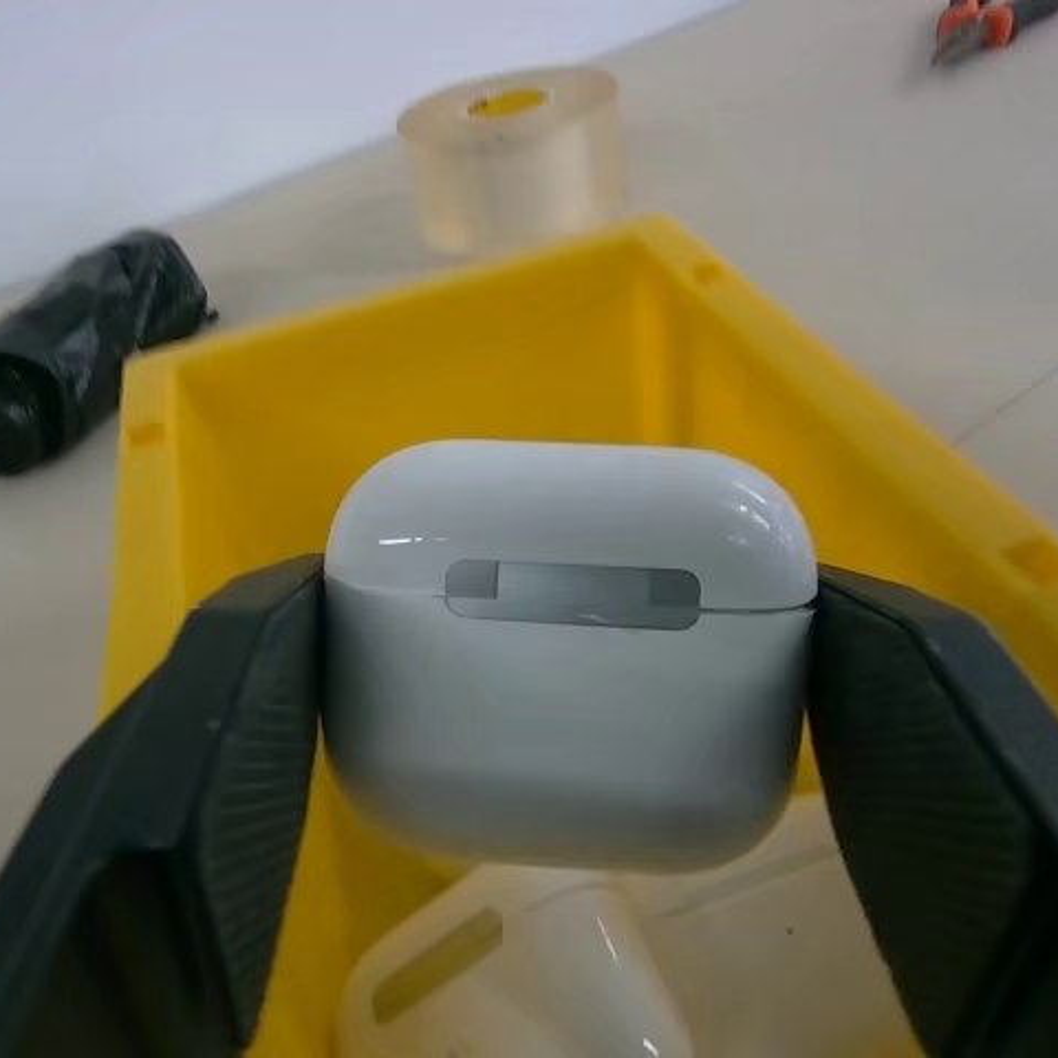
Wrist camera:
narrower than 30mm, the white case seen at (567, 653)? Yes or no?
no
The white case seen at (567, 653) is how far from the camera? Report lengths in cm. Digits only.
8.6
